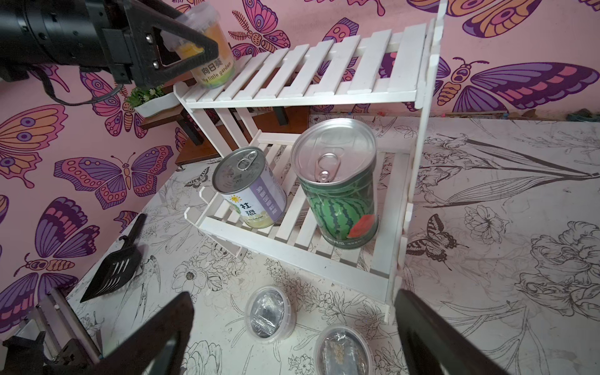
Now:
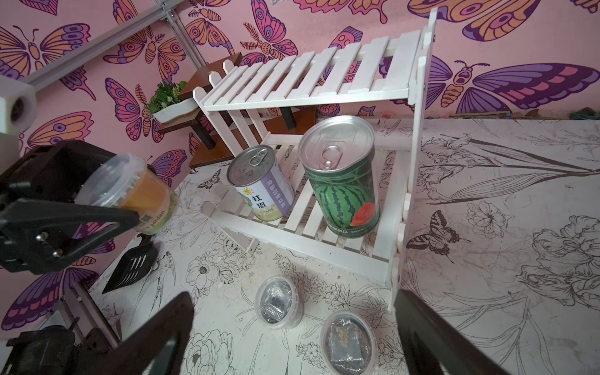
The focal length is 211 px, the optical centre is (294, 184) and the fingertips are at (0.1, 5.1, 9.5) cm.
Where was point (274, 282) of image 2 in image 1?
[265, 291]
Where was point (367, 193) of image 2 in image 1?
[366, 205]
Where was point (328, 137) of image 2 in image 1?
[324, 143]
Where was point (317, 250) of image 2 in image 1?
[311, 263]
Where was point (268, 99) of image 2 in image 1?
[257, 97]
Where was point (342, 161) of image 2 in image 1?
[340, 172]
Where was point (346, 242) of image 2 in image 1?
[342, 254]
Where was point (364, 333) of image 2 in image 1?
[360, 349]
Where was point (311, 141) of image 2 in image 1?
[305, 145]
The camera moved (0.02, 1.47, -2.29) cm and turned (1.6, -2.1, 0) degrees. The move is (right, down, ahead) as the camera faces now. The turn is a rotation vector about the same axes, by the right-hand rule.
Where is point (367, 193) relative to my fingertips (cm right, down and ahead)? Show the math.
In image 1: (366, 205)
Lens distortion: small
Corrected for the turn = (366, 205) rotated by (-1.6, 2.1, 0) degrees = (375, 211)
Parallax in y = 211 - 193 = 18 px
Pixels from centre = 211 - 184 = 27 px
Depth = (focal length · move down - pixels from centre · move ahead) / parallax = (211 · 1.47 - 27 · (-2.29)) / 18 = (310.17 - (-61.83)) / 18 = 372 / 18 = 20.7 cm
Right of the camera = (x - centre x) · depth / focal length = (367 - 294) · 20.7 / 211 = 7.2 cm
Down from the camera = (y - centre y) · depth / focal length = (193 - 184) · 20.7 / 211 = 0.9 cm
Offset = (right, down, depth) - fingertips = (7.2, 0.9, 20.7) - (0.1, 5.1, 9.5) = (7.1, -4.2, 11.2) cm
Is that point where the fingertips would close? no
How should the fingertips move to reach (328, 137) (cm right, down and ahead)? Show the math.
In image 1: (324, 143)
Lens distortion: small, but non-square pixels can throw off triangulation
Depth ≈ 21.8 cm
Right of the camera ≈ 3.5 cm
Down from the camera ≈ -4.4 cm
Offset = (right, down, depth) - fingertips = (3.5, -4.4, 21.8) - (0.1, 5.1, 9.5) = (3.4, -9.5, 12.3) cm
Is that point where the fingertips would close? no
